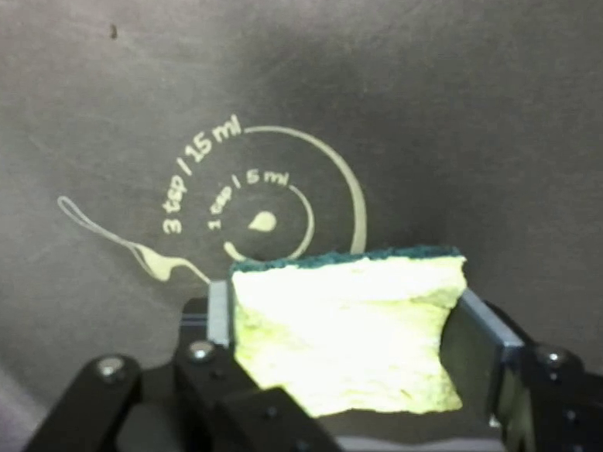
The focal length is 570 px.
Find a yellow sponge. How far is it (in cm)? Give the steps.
Position in the image: (351, 359)
Edge pixels: (347, 254), (355, 409)
Apparent size = sqrt((355 - 347)**2 + (409 - 254)**2) = 155 px
Real size ~ 4.4 cm
Depth = focal length * real size / apparent size = 570 * 4.4 / 155 = 16.2 cm
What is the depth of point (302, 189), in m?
0.167
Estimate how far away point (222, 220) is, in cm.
17.5
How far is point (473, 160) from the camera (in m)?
0.155
